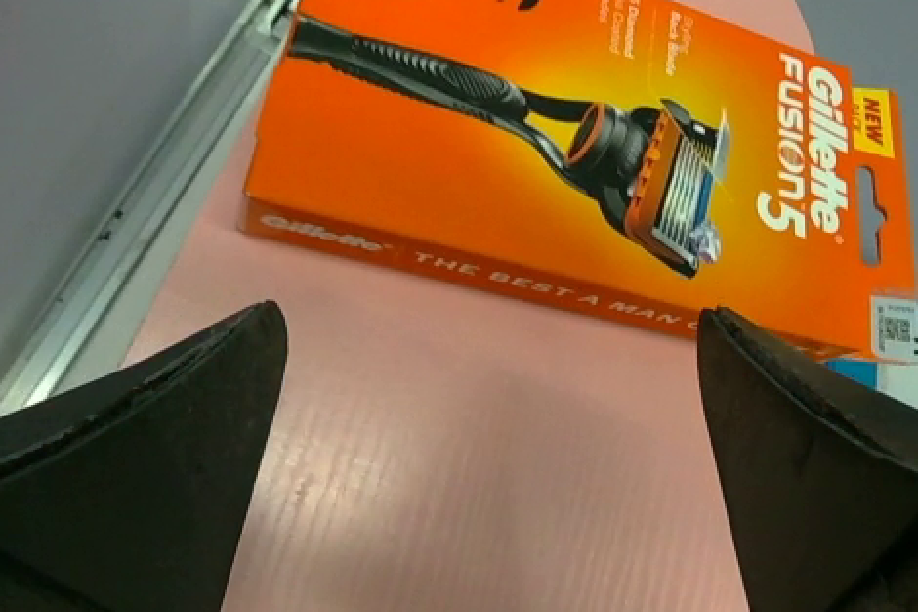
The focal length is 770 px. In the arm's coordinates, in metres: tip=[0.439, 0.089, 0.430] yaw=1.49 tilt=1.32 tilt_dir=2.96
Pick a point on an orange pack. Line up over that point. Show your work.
Orange pack: pixel (499, 118)
Where the gripper would land: (426, 373)
Offset right in the picture ~ 0.007 m
Offset up in the picture ~ 0.060 m
Picture right, in the arm's axes = (cos(yaw), sin(yaw)) = (cos(1.49), sin(1.49)) = (0.081, 0.997)
Picture up, in the arm's axes = (-sin(yaw), cos(yaw)) = (-0.997, 0.081)
Move = offset right * picture right + offset up * picture up = 0.007 * (0.081, 0.997) + 0.060 * (-0.997, 0.081) = (-0.059, 0.012) m
Target = tip + move = (0.439, 0.089) + (-0.059, 0.012) = (0.380, 0.101) m
Distance to move = sqrt((-0.059)**2 + 0.012**2) = 0.060 m
Lined up before moving (within 0.02 m)? 0.060 >= 0.02, so no
